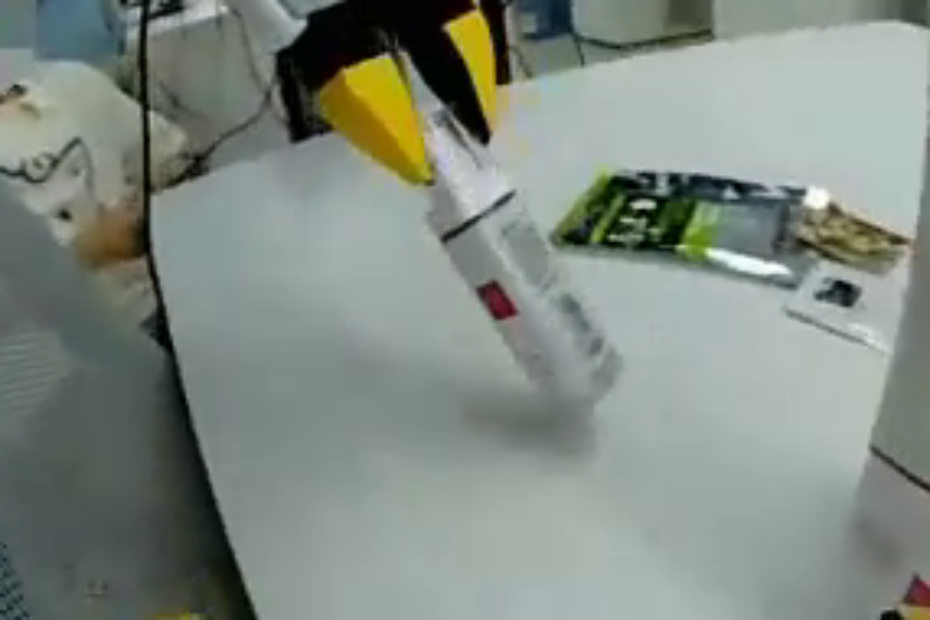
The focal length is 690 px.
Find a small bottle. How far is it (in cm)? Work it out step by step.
Position in the image: (484, 230)
Edge pixels: (468, 287), (542, 239)
Span in the image = √((542 − 468)² + (287 − 239)²) = 88 px
True span ≈ 3.3 cm
Distance = focal length × true span ÷ span in the image = 690 × 3.3 ÷ 88 = 25.9 cm
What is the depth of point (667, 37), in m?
3.793
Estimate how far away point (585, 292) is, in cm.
36.7
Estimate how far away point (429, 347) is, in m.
0.336
